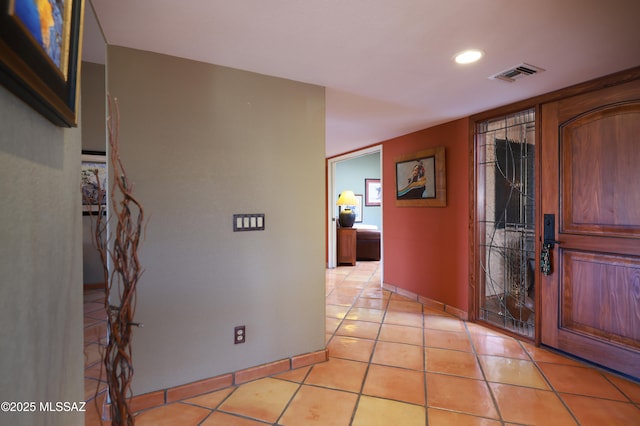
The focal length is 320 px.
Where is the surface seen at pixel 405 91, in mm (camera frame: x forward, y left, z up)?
(2656, -709, 1008)

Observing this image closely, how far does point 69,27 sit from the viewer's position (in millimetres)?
823

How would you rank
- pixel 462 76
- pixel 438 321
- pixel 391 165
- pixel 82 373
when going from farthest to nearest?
pixel 391 165
pixel 438 321
pixel 462 76
pixel 82 373

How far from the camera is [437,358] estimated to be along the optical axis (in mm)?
2588

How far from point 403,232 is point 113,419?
3707 millimetres

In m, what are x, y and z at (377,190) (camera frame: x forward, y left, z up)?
(8.59, -1.54, 0.60)

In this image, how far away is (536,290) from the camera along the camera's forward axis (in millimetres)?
2826

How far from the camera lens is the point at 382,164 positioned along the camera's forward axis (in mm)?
4738

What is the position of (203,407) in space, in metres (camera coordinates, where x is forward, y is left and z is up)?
(1.96, 0.71, -1.19)

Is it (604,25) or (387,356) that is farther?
(387,356)

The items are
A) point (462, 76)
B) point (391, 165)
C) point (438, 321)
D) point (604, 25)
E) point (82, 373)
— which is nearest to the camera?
point (82, 373)

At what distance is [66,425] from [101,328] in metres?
0.55

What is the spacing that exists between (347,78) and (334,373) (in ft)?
7.17

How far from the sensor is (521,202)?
2971mm

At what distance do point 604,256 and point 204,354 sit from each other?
9.69 feet

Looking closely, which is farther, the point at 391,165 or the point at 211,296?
the point at 391,165

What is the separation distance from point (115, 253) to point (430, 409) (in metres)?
1.92

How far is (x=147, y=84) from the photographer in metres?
1.95

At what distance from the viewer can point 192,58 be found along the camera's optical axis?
2049 millimetres

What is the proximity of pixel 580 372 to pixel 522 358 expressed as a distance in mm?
365

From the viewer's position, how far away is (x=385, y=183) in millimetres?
4703

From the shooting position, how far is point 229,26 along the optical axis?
5.59ft

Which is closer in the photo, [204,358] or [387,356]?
[204,358]
